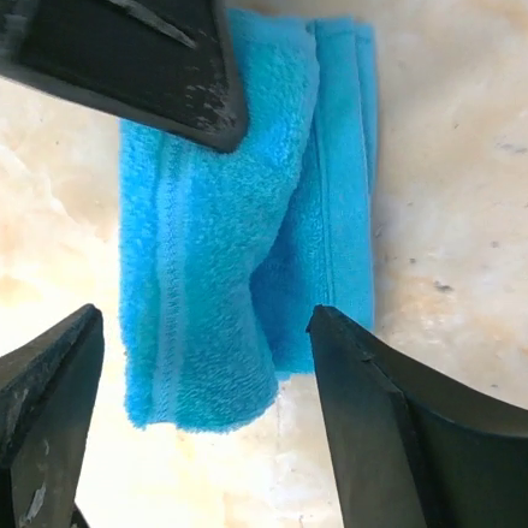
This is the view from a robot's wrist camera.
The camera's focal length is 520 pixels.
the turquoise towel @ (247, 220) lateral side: right
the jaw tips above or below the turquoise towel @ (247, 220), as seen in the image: below
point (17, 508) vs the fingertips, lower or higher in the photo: lower
